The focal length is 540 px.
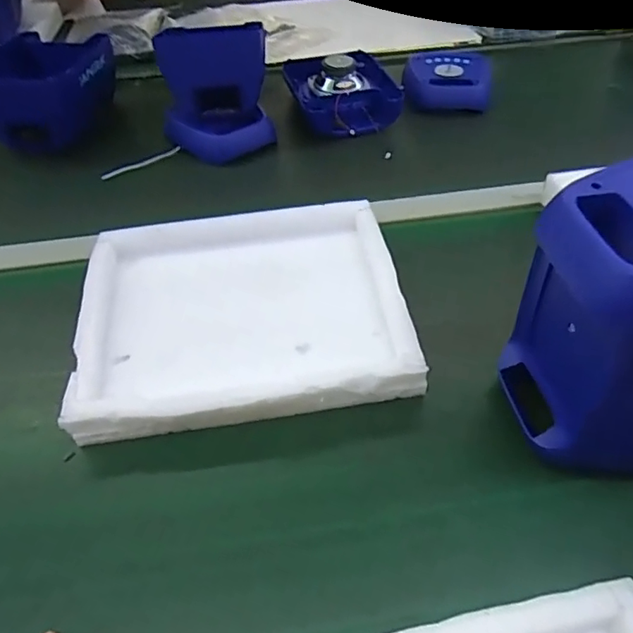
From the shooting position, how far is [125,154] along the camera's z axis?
1054mm

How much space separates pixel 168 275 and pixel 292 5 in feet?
3.17

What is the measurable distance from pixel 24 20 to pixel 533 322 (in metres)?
1.35

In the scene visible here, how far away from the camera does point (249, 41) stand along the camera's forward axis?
875mm

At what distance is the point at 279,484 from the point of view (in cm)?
51.5

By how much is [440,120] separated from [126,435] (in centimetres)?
81.7

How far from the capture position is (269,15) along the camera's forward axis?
1.33 metres

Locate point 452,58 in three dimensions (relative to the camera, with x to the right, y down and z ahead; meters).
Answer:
(0.270, -0.514, 1.076)

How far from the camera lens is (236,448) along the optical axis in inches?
21.29

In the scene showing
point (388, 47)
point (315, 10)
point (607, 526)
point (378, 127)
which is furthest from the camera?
point (315, 10)

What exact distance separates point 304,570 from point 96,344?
0.32 m

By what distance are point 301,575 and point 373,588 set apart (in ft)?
0.20

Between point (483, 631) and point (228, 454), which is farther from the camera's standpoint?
point (228, 454)

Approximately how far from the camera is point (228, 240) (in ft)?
2.39

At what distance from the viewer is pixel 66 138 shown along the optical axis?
3.099ft

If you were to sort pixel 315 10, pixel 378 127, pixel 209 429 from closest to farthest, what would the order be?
1. pixel 209 429
2. pixel 378 127
3. pixel 315 10

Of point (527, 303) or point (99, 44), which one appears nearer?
point (527, 303)

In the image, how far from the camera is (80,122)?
3.093 feet

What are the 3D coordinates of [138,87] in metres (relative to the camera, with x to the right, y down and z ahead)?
(-0.365, -0.469, 1.108)

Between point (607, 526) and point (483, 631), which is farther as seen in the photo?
point (607, 526)

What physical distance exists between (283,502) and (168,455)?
12.6cm

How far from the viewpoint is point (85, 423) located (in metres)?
0.51

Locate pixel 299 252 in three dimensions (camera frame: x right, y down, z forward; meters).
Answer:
(-0.023, -0.086, 0.726)
